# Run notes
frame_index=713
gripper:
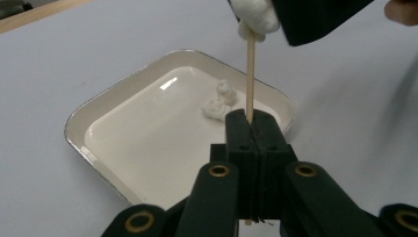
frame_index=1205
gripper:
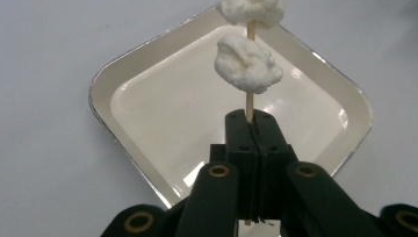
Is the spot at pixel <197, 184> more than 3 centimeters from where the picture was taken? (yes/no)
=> Yes
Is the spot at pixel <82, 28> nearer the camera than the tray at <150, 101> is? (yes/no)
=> No
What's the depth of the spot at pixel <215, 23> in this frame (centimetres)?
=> 21.0 centimeters
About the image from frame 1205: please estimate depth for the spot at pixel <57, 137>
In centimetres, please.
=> 16.2 centimeters
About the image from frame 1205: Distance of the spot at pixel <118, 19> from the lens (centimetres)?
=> 21.3 centimeters
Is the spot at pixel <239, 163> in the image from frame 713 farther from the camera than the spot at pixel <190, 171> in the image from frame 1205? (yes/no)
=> No
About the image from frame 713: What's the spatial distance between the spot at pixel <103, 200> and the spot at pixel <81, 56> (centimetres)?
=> 19.3 centimeters
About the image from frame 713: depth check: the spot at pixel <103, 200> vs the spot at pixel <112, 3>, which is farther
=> The spot at pixel <112, 3>
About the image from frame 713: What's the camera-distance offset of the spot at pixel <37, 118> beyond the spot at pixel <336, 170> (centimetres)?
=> 4.8 centimeters
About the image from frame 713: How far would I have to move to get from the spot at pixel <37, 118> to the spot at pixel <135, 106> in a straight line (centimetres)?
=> 8.9 centimeters
